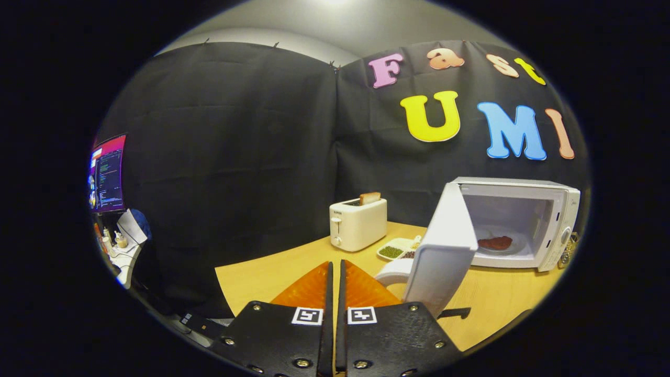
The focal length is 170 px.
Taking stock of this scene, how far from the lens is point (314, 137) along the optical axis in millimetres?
953

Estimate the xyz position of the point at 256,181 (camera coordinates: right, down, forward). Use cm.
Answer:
(-40.9, -7.5, 76.2)

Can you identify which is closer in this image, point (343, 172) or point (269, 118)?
point (269, 118)

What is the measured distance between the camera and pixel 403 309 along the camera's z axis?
64mm

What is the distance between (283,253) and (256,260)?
0.103m

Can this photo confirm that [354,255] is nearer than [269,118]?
Yes

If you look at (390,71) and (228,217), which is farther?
(390,71)

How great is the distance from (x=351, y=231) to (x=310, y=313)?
0.445 m

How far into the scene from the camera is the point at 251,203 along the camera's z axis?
75.0 cm

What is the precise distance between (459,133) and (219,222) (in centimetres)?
119.0

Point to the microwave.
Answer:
[544,219]

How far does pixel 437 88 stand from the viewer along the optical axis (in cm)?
60.4

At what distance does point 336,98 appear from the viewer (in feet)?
3.356

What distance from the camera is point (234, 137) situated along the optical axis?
66.8cm

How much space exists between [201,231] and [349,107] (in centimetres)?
116.4

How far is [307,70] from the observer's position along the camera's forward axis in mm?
894

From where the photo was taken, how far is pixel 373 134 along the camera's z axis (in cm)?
88.5

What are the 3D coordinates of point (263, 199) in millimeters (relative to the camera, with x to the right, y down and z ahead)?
(-382, 25, 788)
